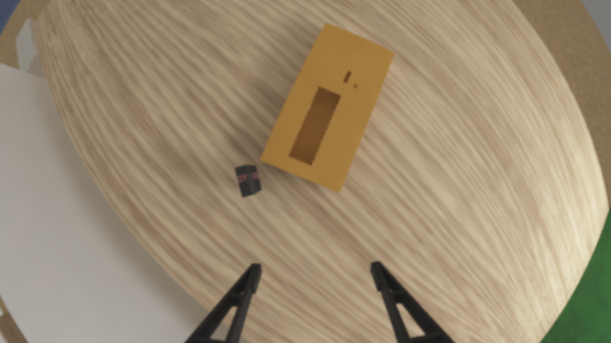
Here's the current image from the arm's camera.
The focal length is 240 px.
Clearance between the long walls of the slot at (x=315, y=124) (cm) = 3.1
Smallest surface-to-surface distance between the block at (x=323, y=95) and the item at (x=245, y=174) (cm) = 1.1
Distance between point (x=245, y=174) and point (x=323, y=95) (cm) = 14.8
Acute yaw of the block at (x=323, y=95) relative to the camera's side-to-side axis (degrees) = 67
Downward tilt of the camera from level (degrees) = 89
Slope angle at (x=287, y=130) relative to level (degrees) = 0
